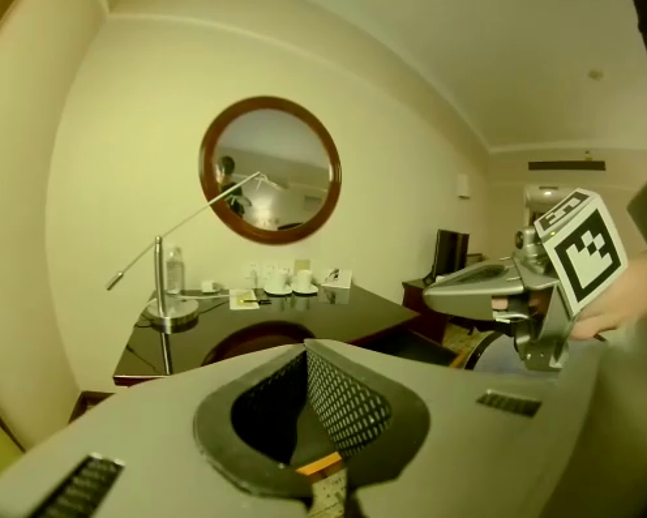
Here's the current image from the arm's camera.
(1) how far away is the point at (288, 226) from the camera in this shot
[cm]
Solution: Estimated at 104 centimetres.
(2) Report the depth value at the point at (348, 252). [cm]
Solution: About 131 centimetres.
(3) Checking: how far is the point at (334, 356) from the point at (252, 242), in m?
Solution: Just about 0.95 metres.
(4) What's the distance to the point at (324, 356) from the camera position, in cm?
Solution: That's 9 centimetres.
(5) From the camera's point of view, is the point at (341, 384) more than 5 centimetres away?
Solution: Yes
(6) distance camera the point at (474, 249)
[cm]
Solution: Estimated at 272 centimetres.
